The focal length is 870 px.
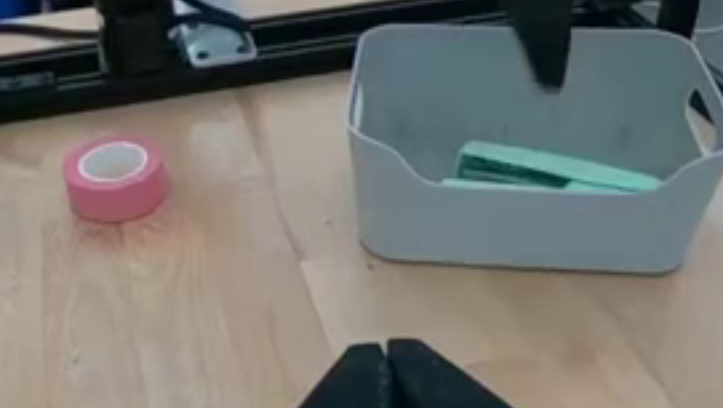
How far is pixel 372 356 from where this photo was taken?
0.325 feet

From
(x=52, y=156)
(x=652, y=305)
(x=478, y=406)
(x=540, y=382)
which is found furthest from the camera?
(x=52, y=156)

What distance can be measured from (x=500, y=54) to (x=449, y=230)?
134 mm

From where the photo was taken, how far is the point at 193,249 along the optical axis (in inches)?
19.38

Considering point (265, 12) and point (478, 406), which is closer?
point (478, 406)

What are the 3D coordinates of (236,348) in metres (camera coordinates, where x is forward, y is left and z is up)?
(0.429, 0.064, -0.073)

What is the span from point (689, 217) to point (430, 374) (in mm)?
392

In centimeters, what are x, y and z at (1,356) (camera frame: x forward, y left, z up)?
(42.2, 18.3, -7.7)

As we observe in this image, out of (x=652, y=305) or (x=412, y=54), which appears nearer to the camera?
(x=652, y=305)

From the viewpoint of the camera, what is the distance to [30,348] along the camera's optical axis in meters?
0.427

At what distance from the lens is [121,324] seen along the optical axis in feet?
1.452

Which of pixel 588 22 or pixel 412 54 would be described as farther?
pixel 588 22

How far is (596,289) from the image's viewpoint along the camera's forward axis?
46.7cm

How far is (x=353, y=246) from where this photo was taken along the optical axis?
495 mm

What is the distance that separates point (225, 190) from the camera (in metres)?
0.539

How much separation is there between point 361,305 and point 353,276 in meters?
0.023

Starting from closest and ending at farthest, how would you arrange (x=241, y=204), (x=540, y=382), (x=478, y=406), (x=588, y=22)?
(x=478, y=406) → (x=540, y=382) → (x=241, y=204) → (x=588, y=22)

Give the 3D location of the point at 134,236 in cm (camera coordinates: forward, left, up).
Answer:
(50.1, 13.5, -1.9)

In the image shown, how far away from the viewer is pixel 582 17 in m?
0.702

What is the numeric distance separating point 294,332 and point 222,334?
0.037m

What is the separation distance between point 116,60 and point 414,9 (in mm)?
251

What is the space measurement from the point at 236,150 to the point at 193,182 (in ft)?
0.142

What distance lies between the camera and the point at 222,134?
23.33 inches
